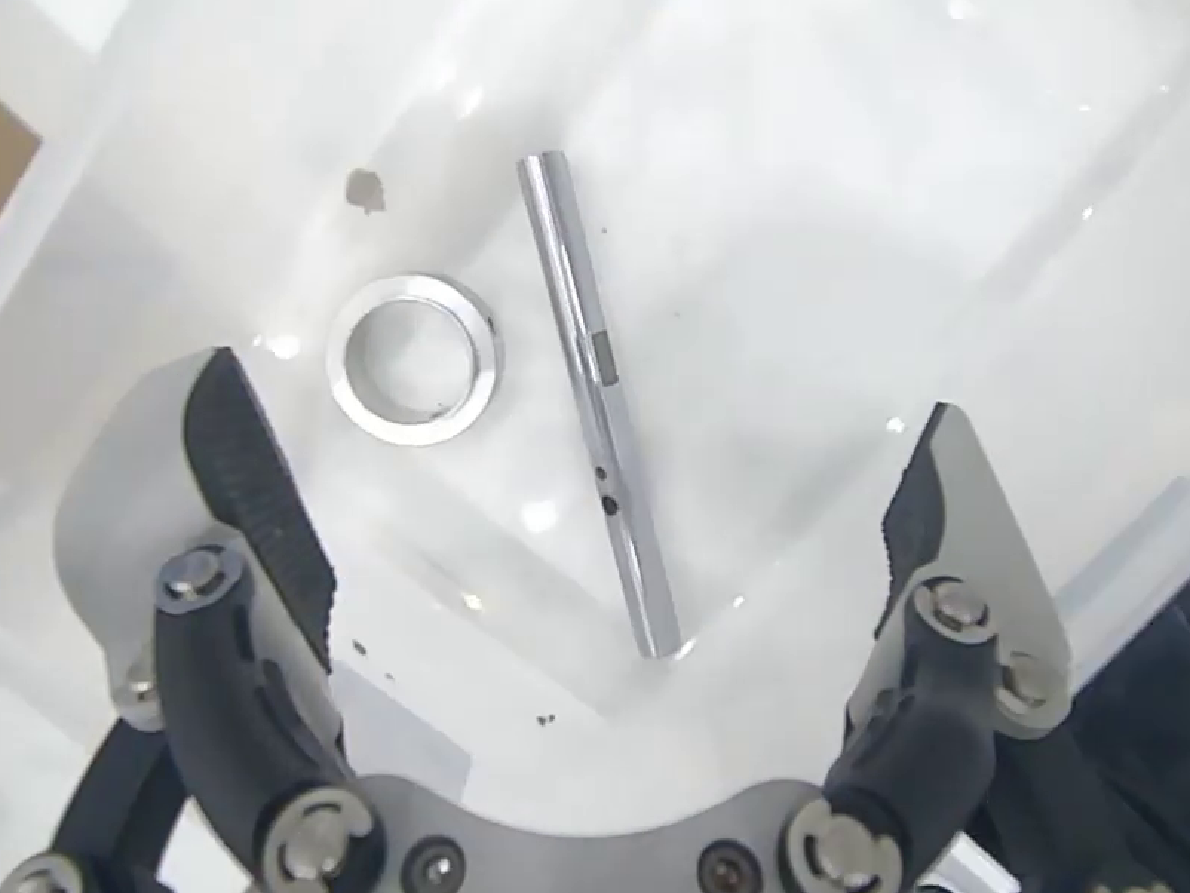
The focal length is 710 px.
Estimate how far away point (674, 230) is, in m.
0.20
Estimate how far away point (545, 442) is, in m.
0.22
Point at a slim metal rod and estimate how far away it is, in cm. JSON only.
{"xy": [594, 402], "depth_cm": 20.8}
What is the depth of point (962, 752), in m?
0.07
